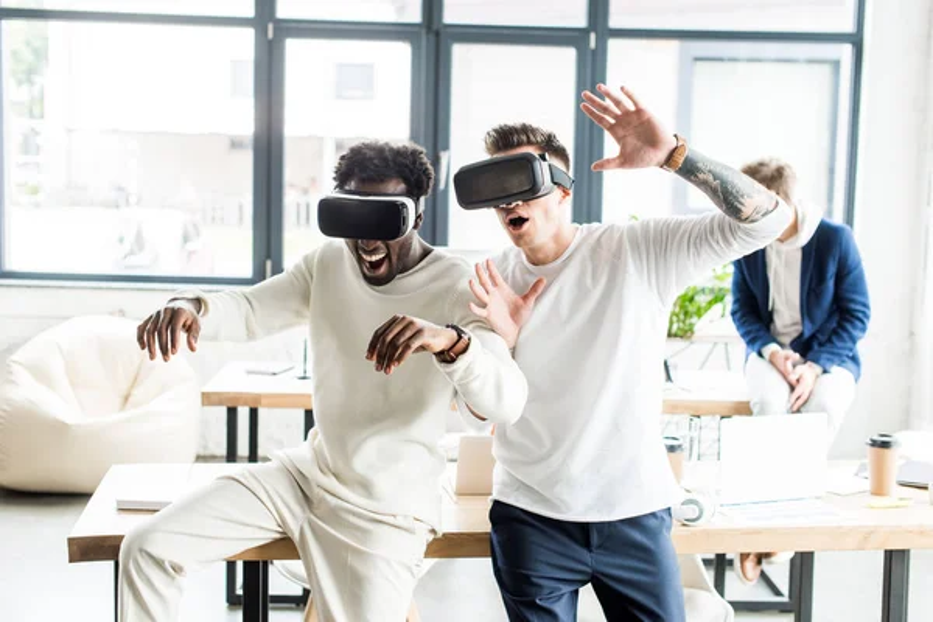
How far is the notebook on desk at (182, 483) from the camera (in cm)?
229.5
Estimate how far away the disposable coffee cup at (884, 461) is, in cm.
235.4
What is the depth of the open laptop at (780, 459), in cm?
222.1
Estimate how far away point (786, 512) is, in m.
2.197
